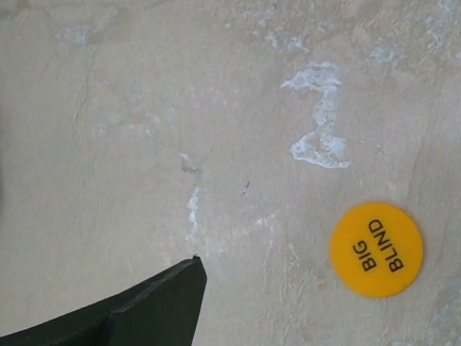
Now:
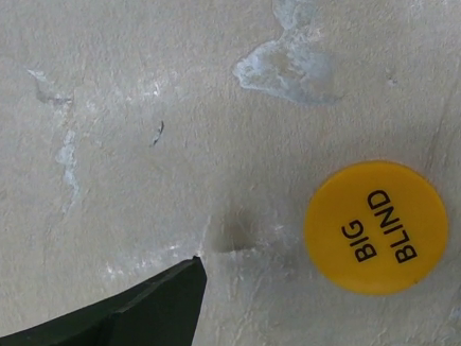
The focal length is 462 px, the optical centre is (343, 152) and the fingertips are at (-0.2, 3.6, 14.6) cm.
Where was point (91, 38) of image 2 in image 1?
[215, 135]
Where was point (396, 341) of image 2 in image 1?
[396, 339]
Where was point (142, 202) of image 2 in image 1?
[232, 232]
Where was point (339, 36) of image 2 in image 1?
[349, 127]
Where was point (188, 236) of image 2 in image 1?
[257, 255]
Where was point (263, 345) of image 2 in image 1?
[302, 341]
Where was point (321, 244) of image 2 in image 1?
[340, 258]
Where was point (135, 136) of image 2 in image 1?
[232, 190]
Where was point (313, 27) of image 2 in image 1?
[334, 123]
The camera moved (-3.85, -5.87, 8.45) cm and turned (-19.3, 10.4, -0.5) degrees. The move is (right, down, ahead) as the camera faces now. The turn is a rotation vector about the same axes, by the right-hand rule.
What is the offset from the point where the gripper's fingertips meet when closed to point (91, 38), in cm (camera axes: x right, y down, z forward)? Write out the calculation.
Same point in image 1: (215, 135)
Lens distortion: small
Corrected for the turn = (215, 135) rotated by (19.3, -10.4, 0.5) degrees = (105, -39)
Shift in y = -39 - 38 = -77 px
Pixels from centre = -39 - 152 = -191 px
Depth = (focal length × move down - pixels from centre × move ahead) / shift = (462 × (-5.87) - (-191) × 8.45) / (-77) = (-2711.94 - (-1613.95)) / (-77) = -1097.99 / (-77) = 14.3 cm
Right of the camera = (x - centre x) × depth / focal length = (91 - 343) × 14.3 / 462 = -7.8 cm
Down from the camera = (y - centre y) × depth / focal length = (38 - 152) × 14.3 / 462 = -3.5 cm
Offset = (right, down, depth) - fingertips = (-7.8, -3.5, 14.3) - (-0.2, 3.6, 14.6) = (-7.6, -7.1, -0.3) cm
Would closing now pinch that exact spot? no
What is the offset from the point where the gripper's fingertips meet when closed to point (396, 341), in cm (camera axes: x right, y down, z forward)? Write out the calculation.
Same point in image 1: (396, 339)
Lens distortion: small
Corrected for the turn = (396, 339) rotated by (19.3, -10.4, 0.5) degrees = (309, 173)
Shift in y = 173 - 341 = -168 px
Pixels from centre = 173 - 152 = 21 px
Depth = (focal length × move down - pixels from centre × move ahead) / shift = (462 × (-5.87) - 21 × 8.45) / (-168) = (-2711.94 - 177.45) / (-168) = -2889.39 / (-168) = 17.2 cm
Right of the camera = (x - centre x) × depth / focal length = (396 - 343) × 17.2 / 462 = 2.0 cm
Down from the camera = (y - centre y) × depth / focal length = (341 - 152) × 17.2 / 462 = 7.0 cm
Offset = (right, down, depth) - fingertips = (2.0, 7.0, 17.2) - (-0.2, 3.6, 14.6) = (2.2, 3.4, 2.6) cm
Would closing now pinch that exact spot? no
